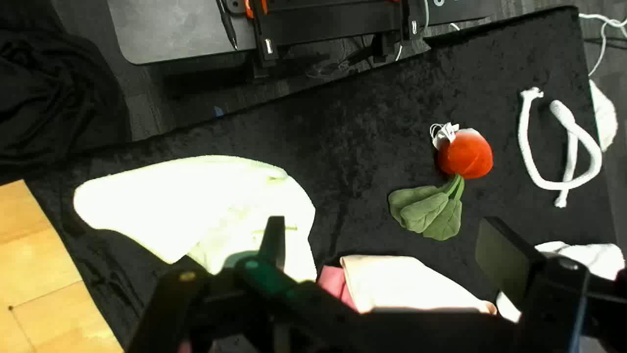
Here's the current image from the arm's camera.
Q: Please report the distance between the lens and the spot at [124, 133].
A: The spot at [124, 133] sits about 1.261m away.
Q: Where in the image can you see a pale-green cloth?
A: [196, 206]
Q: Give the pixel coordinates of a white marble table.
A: I can't find the white marble table in this picture.
